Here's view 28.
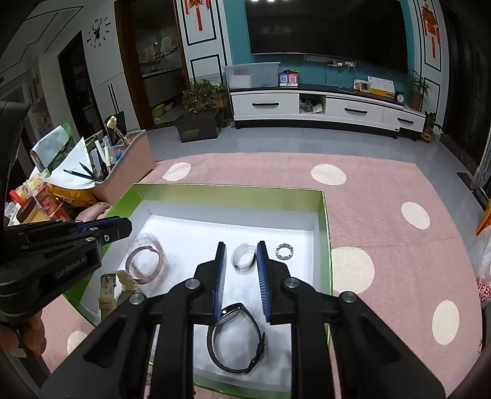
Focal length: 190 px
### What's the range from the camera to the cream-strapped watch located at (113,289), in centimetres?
Roughly 14.8 cm from the viewpoint.

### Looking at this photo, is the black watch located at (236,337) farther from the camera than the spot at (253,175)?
No

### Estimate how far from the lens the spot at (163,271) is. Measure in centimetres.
Roughly 22.5 cm from the viewpoint.

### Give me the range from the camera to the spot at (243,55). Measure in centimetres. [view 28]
Maybe 147.3 cm.

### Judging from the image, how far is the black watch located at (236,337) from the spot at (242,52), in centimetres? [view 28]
Around 205.1 cm.

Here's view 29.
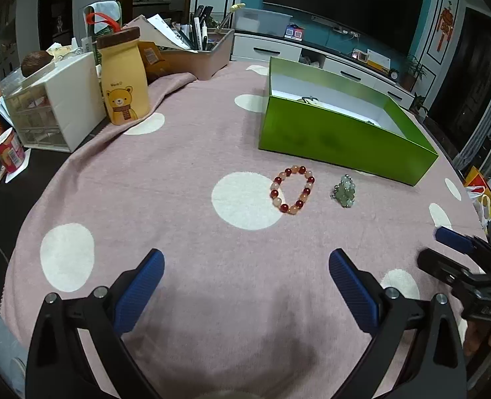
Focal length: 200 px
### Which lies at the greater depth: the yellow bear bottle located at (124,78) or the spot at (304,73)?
I think the spot at (304,73).

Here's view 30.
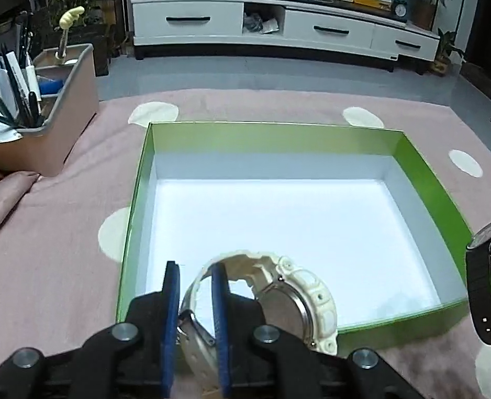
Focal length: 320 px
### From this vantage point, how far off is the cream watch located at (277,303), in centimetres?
Approximately 12.1 cm.

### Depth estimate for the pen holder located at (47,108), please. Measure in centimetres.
The pen holder located at (47,108) sits about 31.1 cm away.

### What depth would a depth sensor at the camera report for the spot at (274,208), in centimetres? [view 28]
Close to 23.4 cm.

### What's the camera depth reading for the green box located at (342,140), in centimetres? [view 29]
Roughly 21.7 cm from the viewpoint.

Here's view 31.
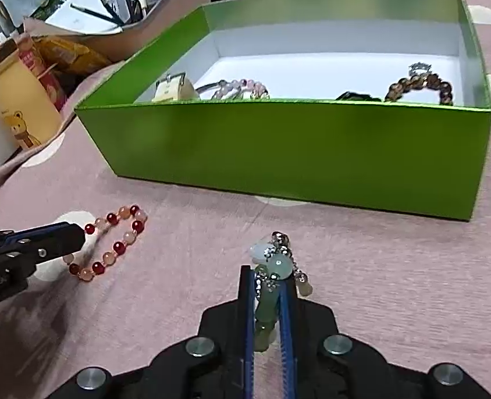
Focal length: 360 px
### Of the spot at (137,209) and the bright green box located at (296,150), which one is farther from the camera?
I think the spot at (137,209).

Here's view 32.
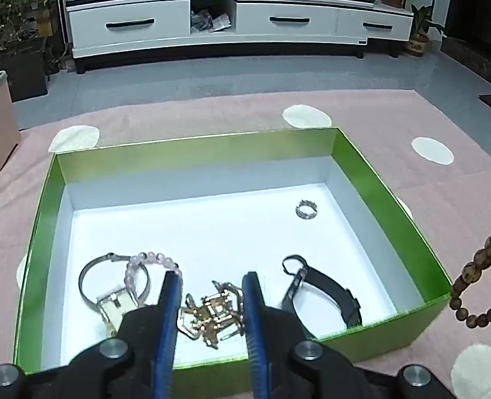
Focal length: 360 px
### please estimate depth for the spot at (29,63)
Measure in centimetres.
Roughly 133.2 cm from the viewpoint.

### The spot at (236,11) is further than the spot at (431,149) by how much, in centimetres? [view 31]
20.0 cm, approximately.

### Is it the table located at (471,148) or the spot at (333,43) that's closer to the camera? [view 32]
Pretty sure it's the table located at (471,148).

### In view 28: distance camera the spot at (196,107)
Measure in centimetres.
Somewhere near 168.4 cm.

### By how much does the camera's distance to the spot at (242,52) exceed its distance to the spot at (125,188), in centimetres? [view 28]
It's 108.5 cm deeper.

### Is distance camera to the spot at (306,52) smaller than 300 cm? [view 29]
Yes

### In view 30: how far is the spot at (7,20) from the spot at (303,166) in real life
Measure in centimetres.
Close to 349.0 cm.

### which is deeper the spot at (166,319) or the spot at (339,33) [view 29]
That's the spot at (339,33).

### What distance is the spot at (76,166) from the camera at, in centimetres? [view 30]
Somewhere near 33.9 cm.

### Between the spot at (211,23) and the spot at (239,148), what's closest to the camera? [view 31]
The spot at (239,148) is closer.

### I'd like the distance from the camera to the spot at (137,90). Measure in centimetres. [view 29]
I'd estimate 22.6 cm.

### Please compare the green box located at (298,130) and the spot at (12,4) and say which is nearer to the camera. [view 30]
The green box located at (298,130) is closer to the camera.

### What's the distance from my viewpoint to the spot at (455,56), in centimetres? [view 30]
Close to 219.0 cm.

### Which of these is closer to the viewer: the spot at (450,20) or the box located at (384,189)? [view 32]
The box located at (384,189) sits closer.

